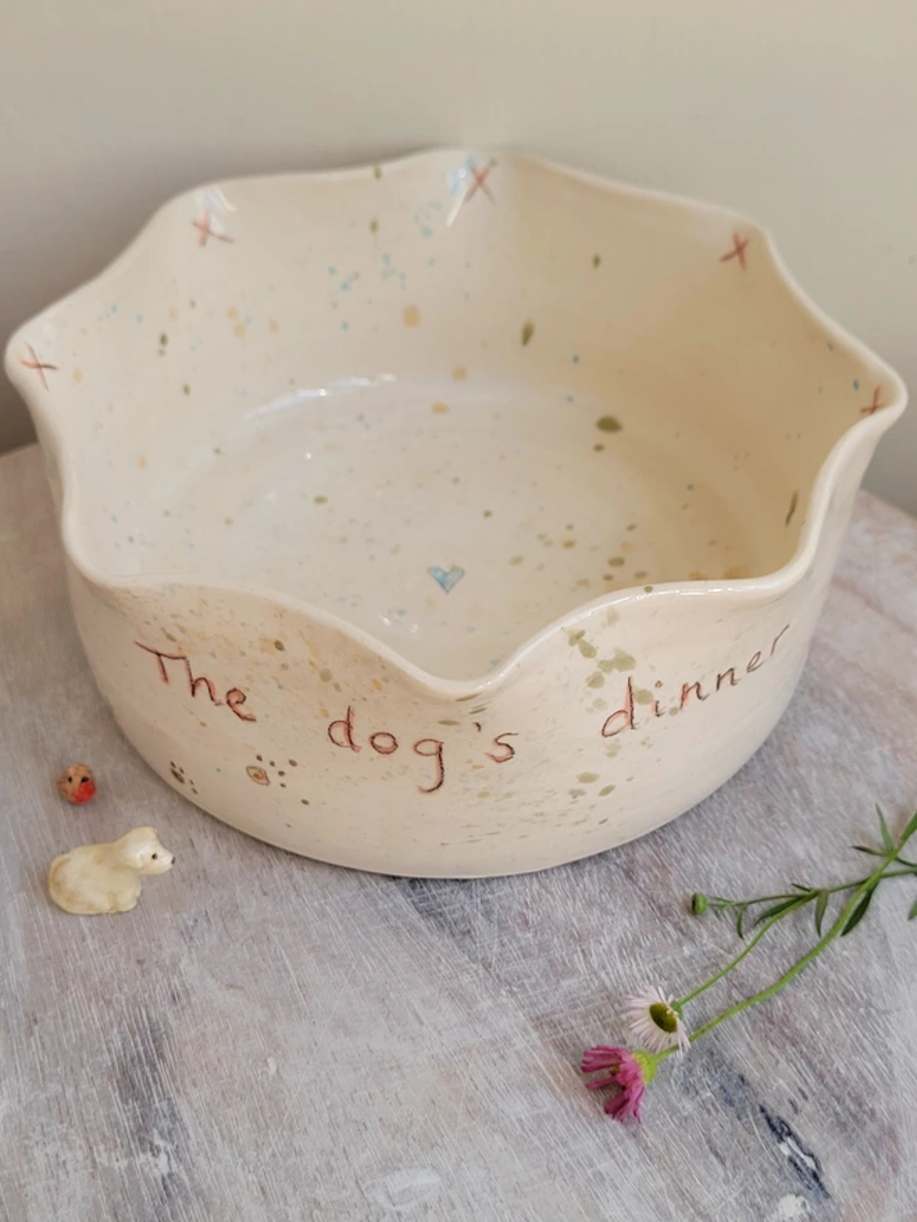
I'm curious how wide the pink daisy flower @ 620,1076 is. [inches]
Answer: 0.6 in
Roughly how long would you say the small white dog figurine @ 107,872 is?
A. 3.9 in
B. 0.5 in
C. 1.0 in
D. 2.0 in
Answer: C
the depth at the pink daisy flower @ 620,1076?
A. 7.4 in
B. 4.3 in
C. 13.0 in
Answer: C
